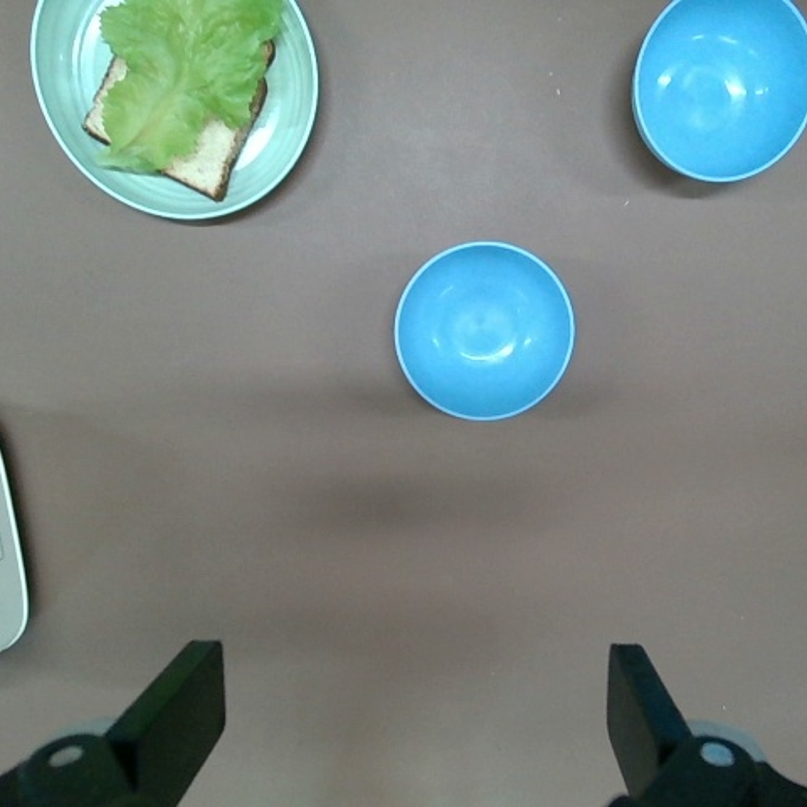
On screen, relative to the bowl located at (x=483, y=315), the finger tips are lower.
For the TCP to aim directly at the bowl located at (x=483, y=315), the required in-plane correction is 0.03 metres right and 0.11 metres up.
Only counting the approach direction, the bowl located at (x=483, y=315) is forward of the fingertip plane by 0.37 metres.
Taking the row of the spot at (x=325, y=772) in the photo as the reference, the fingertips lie above it.
